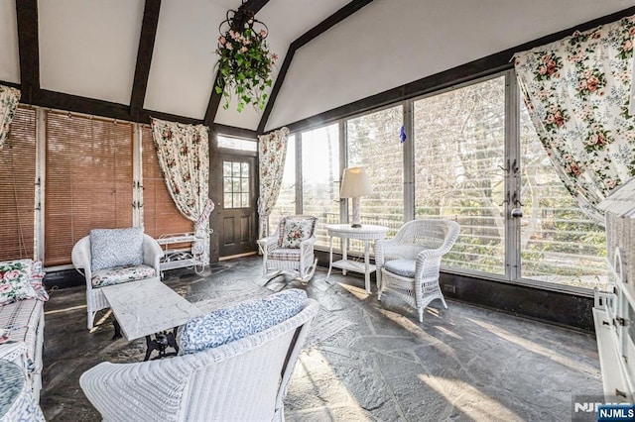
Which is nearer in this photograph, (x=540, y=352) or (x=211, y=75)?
(x=540, y=352)

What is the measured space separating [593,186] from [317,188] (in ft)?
11.4

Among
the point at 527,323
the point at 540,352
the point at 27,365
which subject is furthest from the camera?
the point at 527,323

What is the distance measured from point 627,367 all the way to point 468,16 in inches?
128

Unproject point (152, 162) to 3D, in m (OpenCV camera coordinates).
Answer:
(-2.74, -0.80, 4.57)

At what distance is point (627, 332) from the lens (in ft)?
3.21

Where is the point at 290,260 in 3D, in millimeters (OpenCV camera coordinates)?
(-357, 643, 3607)

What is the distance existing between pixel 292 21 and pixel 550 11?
3.30 m

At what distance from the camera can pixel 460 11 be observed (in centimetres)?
292

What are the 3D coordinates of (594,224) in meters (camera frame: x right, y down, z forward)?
(2.32, 0.11, 2.30)

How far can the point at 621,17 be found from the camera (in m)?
2.12

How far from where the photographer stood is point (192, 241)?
488 cm

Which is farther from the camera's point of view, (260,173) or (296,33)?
(260,173)

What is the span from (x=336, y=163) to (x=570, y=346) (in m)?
3.39

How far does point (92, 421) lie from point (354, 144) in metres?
3.91

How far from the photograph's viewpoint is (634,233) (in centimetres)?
91

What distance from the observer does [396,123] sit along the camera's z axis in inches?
145

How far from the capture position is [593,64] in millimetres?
2168

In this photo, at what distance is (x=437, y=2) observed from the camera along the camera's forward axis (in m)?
3.09

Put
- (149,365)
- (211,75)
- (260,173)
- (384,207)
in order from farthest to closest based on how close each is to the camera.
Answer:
1. (260,173)
2. (211,75)
3. (384,207)
4. (149,365)

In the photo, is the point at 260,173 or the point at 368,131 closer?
the point at 368,131

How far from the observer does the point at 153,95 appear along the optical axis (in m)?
4.37

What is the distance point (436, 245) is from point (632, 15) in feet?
7.64
